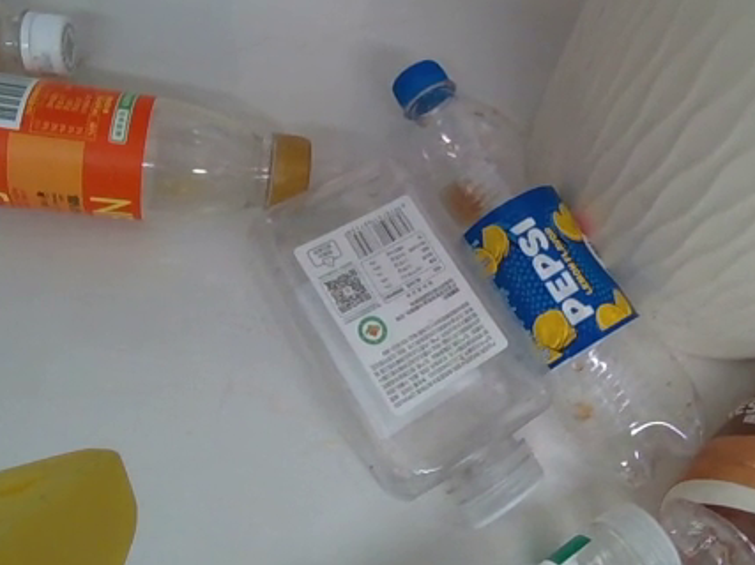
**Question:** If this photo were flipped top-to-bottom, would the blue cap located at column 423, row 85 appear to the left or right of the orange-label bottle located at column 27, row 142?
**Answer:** Right

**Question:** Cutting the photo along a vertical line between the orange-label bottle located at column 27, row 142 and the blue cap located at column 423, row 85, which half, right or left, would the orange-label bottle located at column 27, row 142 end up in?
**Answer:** Left

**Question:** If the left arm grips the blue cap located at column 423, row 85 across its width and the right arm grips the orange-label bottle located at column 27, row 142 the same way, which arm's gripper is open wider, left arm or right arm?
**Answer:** Right arm

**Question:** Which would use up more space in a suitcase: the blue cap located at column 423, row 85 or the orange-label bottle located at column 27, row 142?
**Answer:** The orange-label bottle

